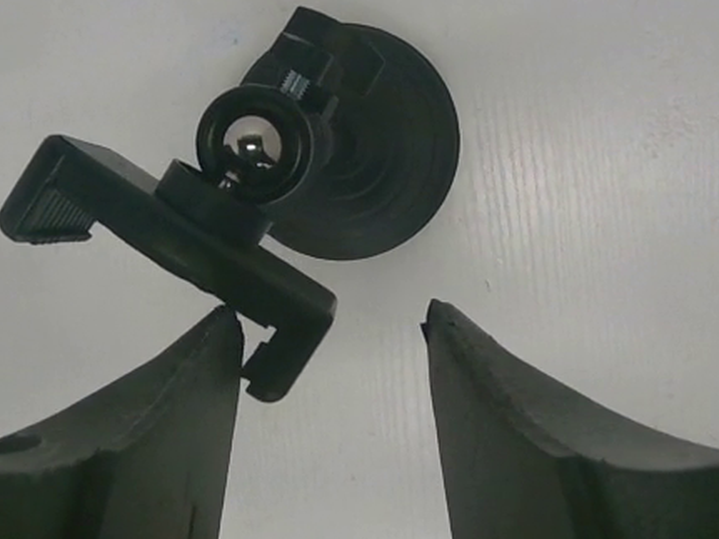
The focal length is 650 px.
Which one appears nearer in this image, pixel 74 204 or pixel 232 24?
pixel 74 204

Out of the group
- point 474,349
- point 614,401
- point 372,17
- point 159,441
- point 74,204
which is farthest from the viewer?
point 614,401

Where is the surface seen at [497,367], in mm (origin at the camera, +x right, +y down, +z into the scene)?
(22, 15, 104)

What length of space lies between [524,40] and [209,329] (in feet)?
0.787

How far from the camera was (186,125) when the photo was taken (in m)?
0.324

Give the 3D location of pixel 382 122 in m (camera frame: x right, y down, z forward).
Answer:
(0.011, -0.069, 0.302)

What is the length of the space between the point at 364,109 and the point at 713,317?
196mm

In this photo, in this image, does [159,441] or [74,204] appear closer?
[159,441]

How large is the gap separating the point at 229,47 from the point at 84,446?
0.276 metres

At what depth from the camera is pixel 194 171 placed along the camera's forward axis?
14.6 centimetres

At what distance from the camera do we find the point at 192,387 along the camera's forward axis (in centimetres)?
10.0

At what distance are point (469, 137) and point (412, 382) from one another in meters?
0.126

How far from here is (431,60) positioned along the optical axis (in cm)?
30.9

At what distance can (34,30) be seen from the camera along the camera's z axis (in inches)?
12.65

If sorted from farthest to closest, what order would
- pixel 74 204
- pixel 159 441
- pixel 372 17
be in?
pixel 372 17
pixel 74 204
pixel 159 441

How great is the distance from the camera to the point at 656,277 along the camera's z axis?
1.044 ft

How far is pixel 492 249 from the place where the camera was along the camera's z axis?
0.322 m

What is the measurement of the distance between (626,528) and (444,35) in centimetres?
28.8

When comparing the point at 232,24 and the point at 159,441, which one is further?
the point at 232,24

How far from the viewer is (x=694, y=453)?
0.236 ft

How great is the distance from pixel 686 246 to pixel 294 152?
0.785ft

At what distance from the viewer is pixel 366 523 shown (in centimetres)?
35.2

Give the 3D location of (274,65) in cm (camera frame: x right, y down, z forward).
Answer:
(-2.0, -4.8, 15.2)
